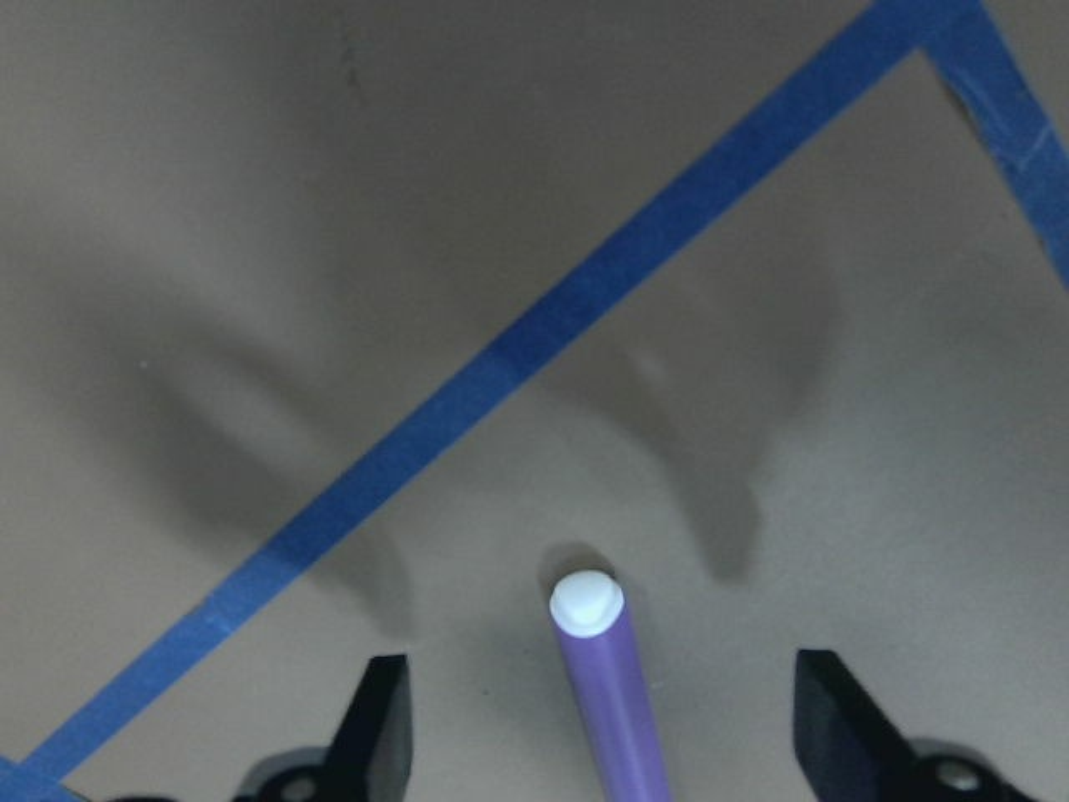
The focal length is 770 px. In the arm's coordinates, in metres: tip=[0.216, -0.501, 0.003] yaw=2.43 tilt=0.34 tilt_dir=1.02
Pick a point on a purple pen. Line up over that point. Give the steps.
Purple pen: pixel (588, 609)
Spot straight below the gripper: (599, 681)
Offset right in the image ≈ -0.002 m
Offset up in the image ≈ 0.018 m
Image right, in the arm's axes = (cos(yaw), sin(yaw)) = (cos(2.43), sin(2.43)) = (-0.757, 0.653)
Image up, in the arm's axes = (-sin(yaw), cos(yaw)) = (-0.653, -0.757)
Move = offset right * image right + offset up * image up = -0.002 * (-0.757, 0.653) + 0.018 * (-0.653, -0.757) = (-0.010, -0.015) m
New position = tip + move = (0.216, -0.501) + (-0.010, -0.015) = (0.206, -0.516) m
Distance to move = sqrt((-0.010)^2 + (-0.015)^2) = 0.018 m
Lined up already (within 0.02 m)? 0.018 < 0.02, so yes
